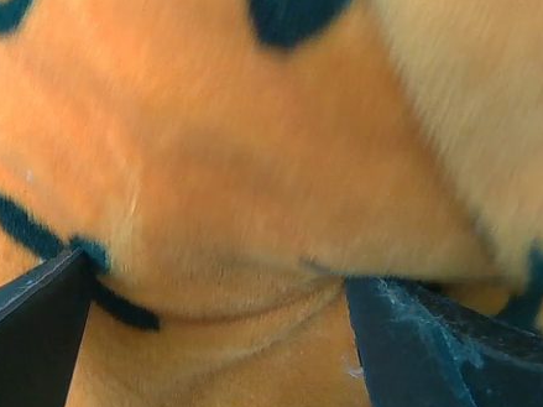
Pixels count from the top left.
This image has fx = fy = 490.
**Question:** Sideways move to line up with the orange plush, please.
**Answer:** 0.9 cm right

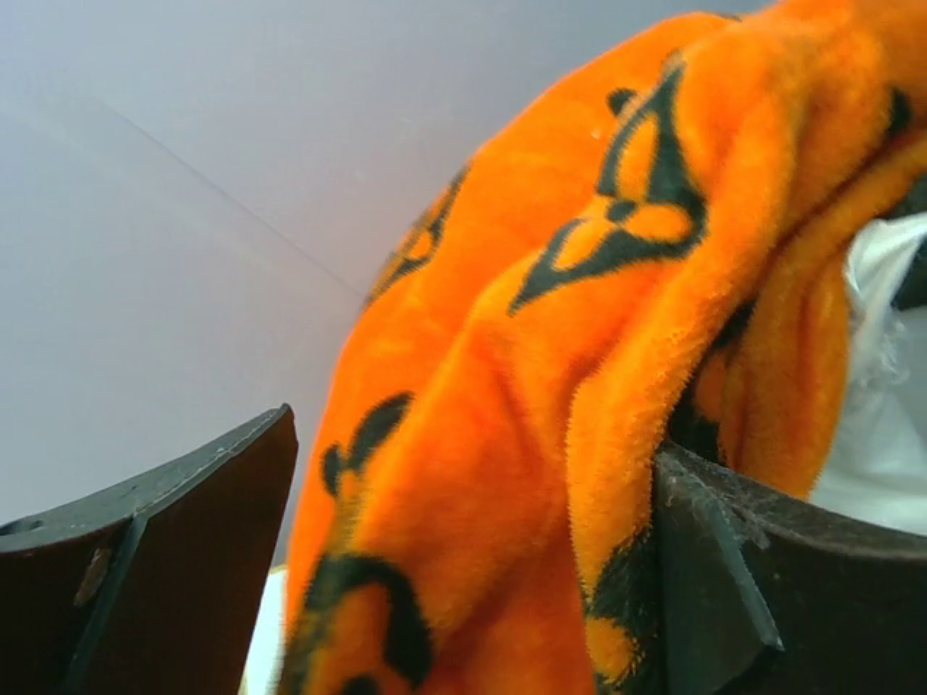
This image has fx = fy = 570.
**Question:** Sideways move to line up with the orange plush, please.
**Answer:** 4.1 cm right

